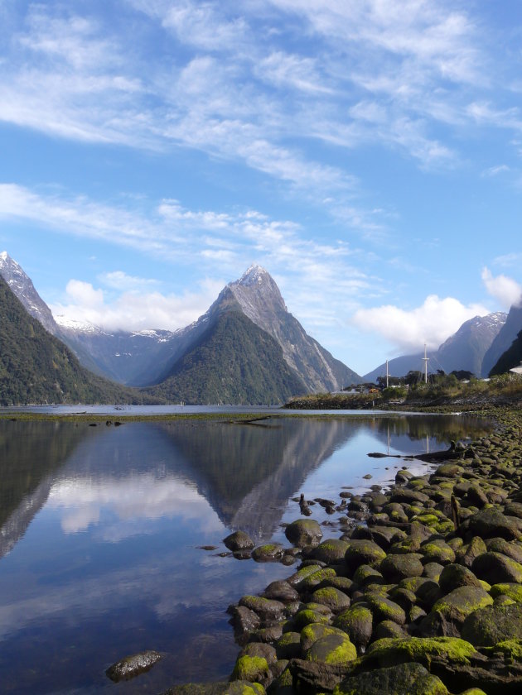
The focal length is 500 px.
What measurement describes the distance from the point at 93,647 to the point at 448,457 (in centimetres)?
3456

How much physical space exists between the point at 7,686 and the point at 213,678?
3934mm

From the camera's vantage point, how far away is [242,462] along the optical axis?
135 ft

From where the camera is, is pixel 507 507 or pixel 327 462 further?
pixel 327 462

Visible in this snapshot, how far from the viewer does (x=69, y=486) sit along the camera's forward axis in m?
30.3

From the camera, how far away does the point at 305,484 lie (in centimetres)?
3153

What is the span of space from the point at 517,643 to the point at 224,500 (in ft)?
65.7

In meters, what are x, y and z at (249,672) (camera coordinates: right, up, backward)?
(-0.20, -5.75, -8.77)

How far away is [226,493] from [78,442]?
34.8 m

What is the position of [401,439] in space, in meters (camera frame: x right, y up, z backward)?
(17.43, -11.47, -61.56)

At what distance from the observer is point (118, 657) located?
34.7ft

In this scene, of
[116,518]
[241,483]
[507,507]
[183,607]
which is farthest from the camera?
[241,483]

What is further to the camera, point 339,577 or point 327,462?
point 327,462

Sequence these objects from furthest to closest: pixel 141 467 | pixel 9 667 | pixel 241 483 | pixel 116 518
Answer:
pixel 141 467 → pixel 241 483 → pixel 116 518 → pixel 9 667

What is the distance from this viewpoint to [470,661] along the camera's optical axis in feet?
23.1

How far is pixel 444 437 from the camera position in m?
60.3

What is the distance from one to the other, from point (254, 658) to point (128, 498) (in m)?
19.1

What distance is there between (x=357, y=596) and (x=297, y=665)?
4.57 m

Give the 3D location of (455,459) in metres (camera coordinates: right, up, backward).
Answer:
(14.81, -8.56, -37.81)

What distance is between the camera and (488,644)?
7.77 m

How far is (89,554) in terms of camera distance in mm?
17641

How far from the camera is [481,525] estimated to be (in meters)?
14.4

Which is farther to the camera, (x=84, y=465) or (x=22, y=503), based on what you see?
(x=84, y=465)
